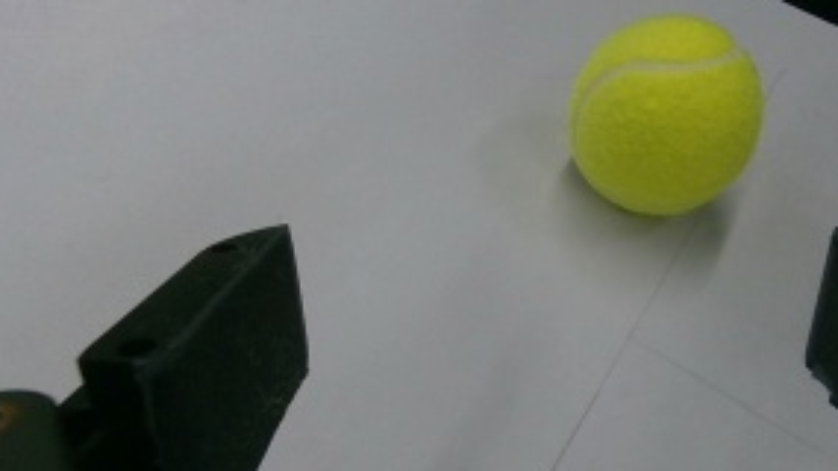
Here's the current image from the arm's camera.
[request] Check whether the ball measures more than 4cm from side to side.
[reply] Yes
